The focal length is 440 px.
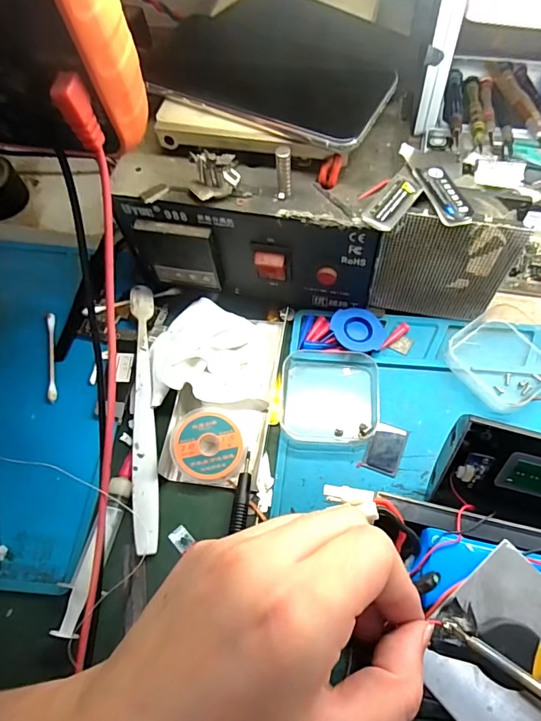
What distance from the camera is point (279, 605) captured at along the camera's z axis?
118 millimetres

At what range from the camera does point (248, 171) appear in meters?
0.277

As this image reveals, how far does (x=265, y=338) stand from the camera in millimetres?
318

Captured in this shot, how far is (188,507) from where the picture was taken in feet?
0.872

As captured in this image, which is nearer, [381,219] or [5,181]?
[381,219]

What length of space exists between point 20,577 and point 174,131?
269mm

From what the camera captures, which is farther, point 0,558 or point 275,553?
point 0,558

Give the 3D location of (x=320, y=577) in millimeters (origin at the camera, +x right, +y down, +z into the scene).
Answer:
(15, 67, 126)

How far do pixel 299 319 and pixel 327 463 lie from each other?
0.107 metres

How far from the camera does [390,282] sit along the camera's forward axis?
0.961 feet

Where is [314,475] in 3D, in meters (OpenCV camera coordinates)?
(0.028, 0.072, 0.263)

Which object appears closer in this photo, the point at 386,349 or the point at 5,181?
the point at 386,349

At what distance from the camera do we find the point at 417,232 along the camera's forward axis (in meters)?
0.256

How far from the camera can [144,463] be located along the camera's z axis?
0.881 feet

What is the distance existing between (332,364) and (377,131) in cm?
14.5

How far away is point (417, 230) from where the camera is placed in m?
0.254

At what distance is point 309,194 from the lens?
10.37 inches

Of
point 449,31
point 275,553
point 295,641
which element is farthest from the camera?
point 449,31

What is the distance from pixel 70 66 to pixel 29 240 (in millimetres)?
207

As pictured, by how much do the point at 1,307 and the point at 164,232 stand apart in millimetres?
149

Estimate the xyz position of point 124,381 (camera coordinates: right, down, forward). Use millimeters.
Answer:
(-96, 16, 298)

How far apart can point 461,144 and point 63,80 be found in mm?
340

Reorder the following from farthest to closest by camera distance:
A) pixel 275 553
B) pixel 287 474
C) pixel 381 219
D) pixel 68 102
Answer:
pixel 287 474 > pixel 381 219 > pixel 68 102 > pixel 275 553
